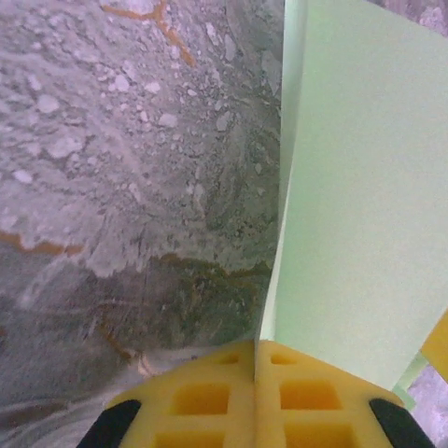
fingertips to the green paper at column 415, row 144 (centimetres)	7.5
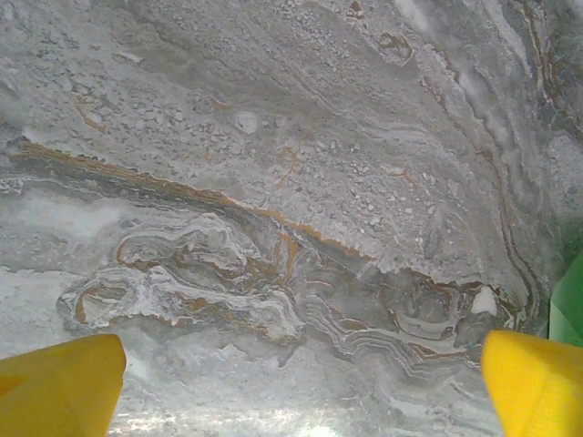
fingertips to the green paper at column 566, row 323 (centimetres)	22.5
